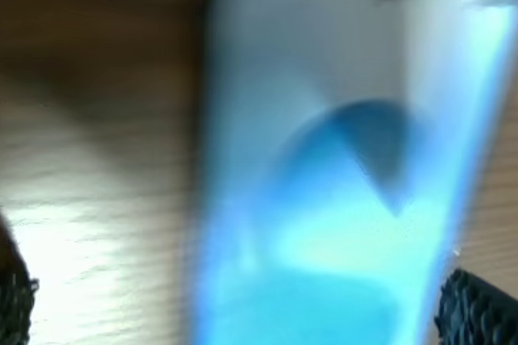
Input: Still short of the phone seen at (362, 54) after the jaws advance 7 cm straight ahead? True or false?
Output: False.
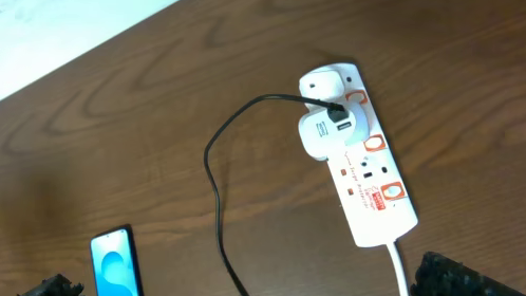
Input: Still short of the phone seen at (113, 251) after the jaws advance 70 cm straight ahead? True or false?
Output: False.
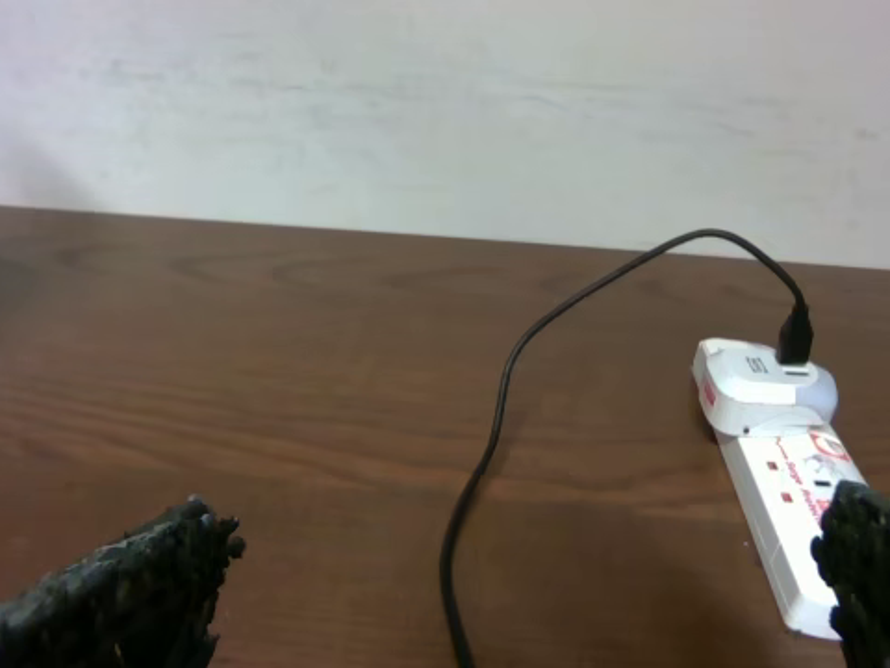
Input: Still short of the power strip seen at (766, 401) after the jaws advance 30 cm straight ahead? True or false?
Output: False.
